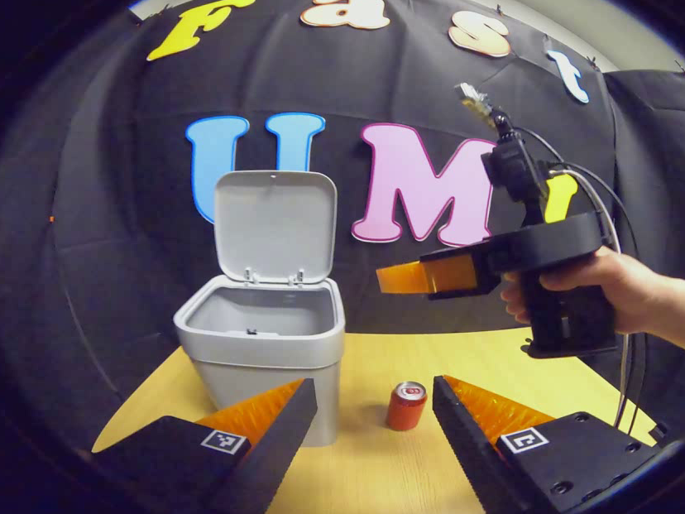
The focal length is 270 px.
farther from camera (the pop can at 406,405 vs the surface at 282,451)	the pop can at 406,405
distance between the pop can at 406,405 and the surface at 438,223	45.9 cm
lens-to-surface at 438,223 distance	59.7 cm
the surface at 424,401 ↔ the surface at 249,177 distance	49.7 cm
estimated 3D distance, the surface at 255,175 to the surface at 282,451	38.4 cm
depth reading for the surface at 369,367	59.2 cm
